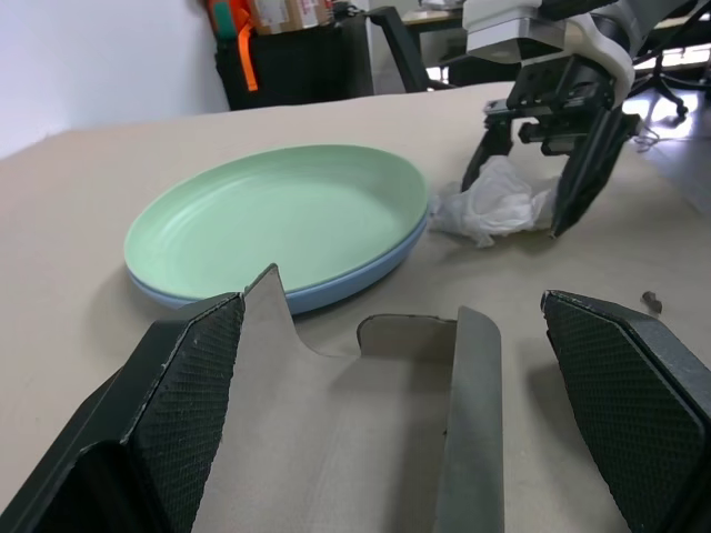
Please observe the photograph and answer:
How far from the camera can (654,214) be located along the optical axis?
25.5 centimetres

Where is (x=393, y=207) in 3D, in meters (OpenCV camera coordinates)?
(0.025, -0.040, 0.293)

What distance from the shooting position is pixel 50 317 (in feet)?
0.88

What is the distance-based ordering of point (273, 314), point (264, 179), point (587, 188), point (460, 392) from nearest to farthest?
point (460, 392) → point (273, 314) → point (587, 188) → point (264, 179)

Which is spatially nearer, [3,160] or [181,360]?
[181,360]

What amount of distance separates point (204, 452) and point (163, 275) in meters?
0.21

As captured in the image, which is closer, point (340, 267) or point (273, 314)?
point (273, 314)

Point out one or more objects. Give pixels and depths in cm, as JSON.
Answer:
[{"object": "light blue plate", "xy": [332, 291], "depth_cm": 21.5}]

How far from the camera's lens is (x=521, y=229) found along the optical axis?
24.8 centimetres

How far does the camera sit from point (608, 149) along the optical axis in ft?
0.76

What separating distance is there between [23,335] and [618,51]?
37.0cm

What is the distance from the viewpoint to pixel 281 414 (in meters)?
0.18

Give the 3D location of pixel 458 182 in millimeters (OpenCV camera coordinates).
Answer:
(72, -59, 310)

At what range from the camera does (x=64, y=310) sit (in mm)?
273

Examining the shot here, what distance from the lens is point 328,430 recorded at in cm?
16.8

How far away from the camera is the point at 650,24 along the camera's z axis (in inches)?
9.50

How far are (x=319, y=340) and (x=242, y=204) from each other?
176 mm

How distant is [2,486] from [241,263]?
15.5cm
